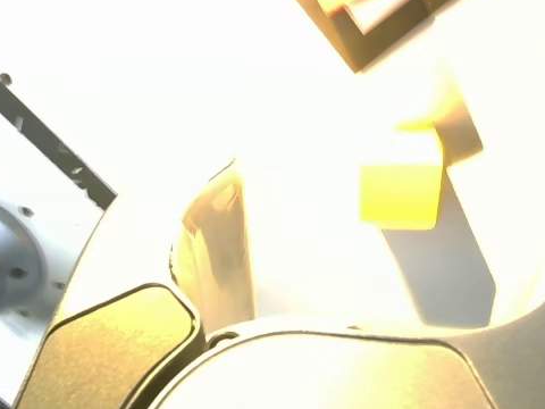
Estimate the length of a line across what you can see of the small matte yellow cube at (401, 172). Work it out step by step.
Real size ≈ 5.2 cm
Endpoints: (401, 132), (401, 228)
Size in pixels = 228 - 132 = 96 px
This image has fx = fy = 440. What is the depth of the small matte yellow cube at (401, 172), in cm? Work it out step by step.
Distance from the camera = focal length × real size / size in pixels = 440 × 5.2 / 96 = 23.8 cm
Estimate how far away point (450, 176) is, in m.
0.254
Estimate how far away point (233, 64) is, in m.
0.248
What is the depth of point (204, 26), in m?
0.242
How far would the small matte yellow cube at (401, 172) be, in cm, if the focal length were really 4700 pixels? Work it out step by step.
Distance from the camera = focal length × real size / size in pixels = 4700 × 5.2 / 96 = 254.6 cm
